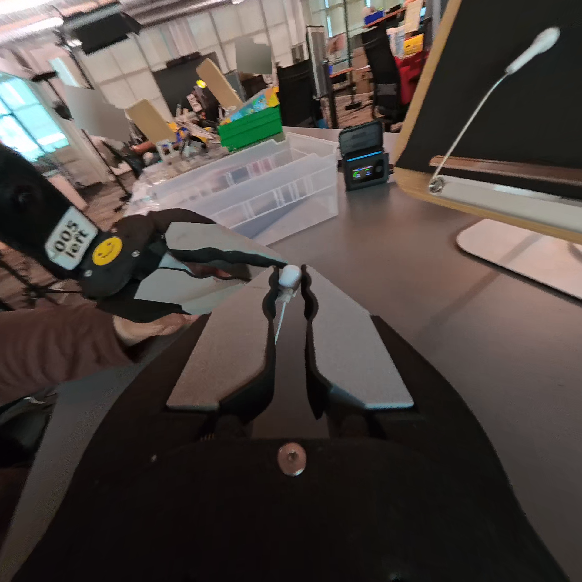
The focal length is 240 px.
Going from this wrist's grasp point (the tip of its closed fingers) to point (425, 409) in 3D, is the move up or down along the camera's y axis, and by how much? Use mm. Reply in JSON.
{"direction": "down", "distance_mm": 45}

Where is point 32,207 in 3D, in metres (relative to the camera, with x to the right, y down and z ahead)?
(-0.156, -0.050, 0.147)

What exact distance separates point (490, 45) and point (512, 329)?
20.6 cm

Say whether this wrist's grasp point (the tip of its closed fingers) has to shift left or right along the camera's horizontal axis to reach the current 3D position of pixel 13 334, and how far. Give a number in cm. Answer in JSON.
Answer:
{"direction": "left", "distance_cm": 29.5}

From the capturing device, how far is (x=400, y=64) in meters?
2.128

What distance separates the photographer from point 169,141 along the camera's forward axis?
5.028ft

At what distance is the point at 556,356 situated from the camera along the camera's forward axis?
166mm

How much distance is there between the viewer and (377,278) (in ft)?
0.871

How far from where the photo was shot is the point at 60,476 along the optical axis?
196mm

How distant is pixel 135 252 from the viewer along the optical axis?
184 millimetres

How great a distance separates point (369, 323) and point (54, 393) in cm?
189.5

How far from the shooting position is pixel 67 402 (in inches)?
9.98

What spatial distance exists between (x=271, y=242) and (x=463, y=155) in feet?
0.841

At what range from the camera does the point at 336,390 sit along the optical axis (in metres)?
0.068

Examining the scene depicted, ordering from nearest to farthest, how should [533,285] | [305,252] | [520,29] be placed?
[520,29] → [533,285] → [305,252]

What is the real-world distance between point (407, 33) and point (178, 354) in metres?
5.405

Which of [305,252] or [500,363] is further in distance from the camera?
[305,252]

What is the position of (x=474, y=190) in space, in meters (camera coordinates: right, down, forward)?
(0.126, -0.069, 0.169)

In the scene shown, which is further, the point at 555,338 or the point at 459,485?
the point at 555,338

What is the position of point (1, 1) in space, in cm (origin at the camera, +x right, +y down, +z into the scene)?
(-431.1, -430.2, 363.4)

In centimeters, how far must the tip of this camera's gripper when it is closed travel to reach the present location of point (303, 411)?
11.0

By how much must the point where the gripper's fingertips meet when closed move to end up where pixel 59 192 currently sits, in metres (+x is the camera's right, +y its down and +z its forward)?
(-0.153, -0.051, 0.009)

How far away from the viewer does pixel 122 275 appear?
17.6cm

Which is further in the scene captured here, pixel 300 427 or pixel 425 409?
pixel 300 427

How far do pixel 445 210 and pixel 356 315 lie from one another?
12.41 inches

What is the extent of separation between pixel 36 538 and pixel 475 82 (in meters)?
0.451

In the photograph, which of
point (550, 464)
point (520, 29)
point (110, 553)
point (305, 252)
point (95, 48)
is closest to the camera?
point (110, 553)
